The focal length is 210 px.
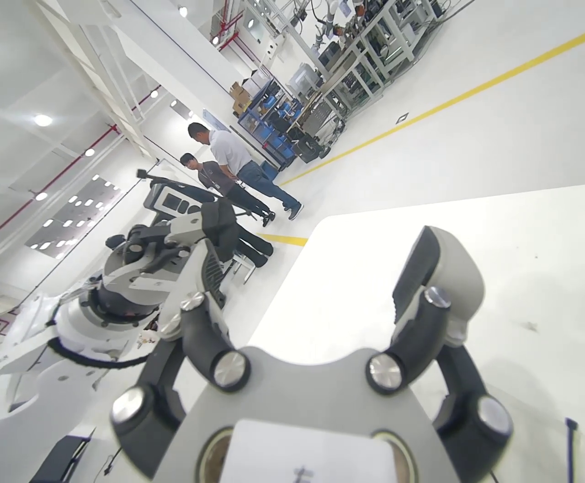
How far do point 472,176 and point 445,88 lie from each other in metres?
1.379

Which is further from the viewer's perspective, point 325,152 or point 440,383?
point 325,152

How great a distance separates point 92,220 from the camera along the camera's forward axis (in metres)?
5.453

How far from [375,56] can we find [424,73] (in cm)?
111.3

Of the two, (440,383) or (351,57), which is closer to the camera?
(440,383)

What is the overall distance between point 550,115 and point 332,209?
165.9 centimetres

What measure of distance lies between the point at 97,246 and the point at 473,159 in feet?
25.209

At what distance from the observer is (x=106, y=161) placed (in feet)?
18.729

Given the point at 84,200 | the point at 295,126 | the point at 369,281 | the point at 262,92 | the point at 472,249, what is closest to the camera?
the point at 472,249

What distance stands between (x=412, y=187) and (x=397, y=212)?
125.2 cm

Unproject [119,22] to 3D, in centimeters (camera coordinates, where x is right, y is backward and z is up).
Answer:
(-333.7, -351.3, 354.7)

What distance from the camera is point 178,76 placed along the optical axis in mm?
4043

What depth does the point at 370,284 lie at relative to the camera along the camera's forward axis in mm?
378

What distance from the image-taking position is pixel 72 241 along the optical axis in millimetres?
5238

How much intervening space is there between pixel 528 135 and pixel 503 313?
141.7 cm

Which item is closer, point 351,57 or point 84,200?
point 351,57

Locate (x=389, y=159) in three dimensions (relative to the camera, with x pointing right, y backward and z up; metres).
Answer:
(0.781, -2.006, 0.655)

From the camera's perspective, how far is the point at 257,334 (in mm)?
553

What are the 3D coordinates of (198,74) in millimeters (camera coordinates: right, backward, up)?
(-2320, -4204, 3136)

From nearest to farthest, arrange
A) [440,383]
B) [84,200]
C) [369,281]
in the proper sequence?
[440,383] → [369,281] → [84,200]

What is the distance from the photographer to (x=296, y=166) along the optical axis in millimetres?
4910

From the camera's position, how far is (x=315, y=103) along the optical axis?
4.138 m

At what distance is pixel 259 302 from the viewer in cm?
233.2
